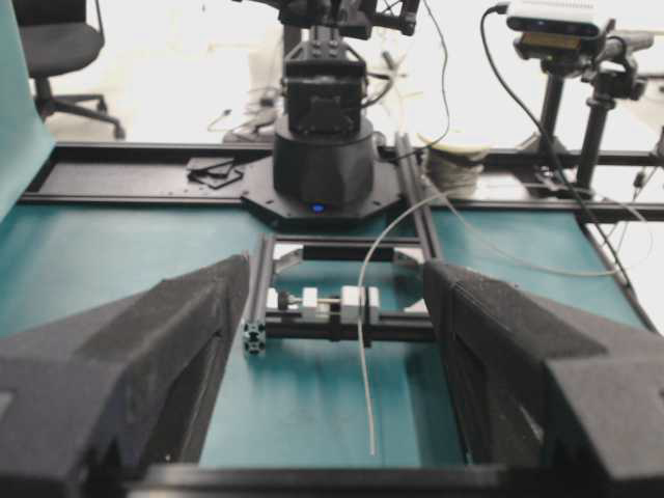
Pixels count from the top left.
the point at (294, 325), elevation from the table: 3.0 centimeters
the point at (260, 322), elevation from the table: 3.4 centimeters
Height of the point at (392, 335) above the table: 2.1 centimeters
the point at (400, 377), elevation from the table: 0.0 centimeters
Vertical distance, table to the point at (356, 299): 5.5 centimeters
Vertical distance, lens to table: 38.3 centimeters
